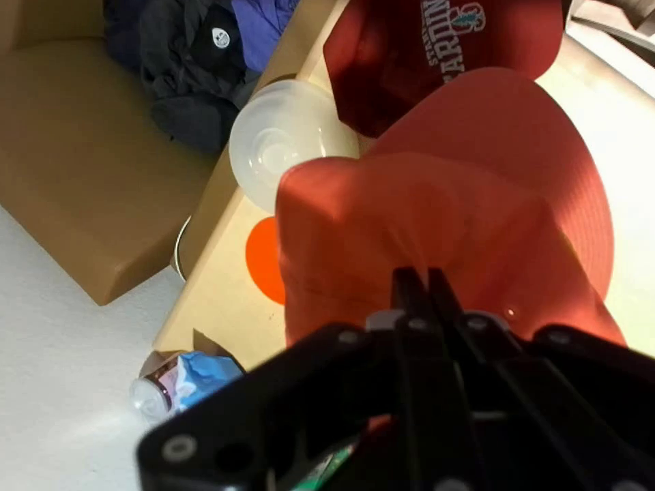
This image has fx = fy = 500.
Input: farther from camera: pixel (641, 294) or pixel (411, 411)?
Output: pixel (641, 294)
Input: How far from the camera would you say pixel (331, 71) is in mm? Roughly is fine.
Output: 636
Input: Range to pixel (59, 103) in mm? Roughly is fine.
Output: 1032
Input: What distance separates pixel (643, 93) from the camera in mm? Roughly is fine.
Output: 527
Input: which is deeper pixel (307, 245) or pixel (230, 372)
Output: pixel (230, 372)
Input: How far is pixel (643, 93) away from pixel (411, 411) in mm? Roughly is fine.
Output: 574
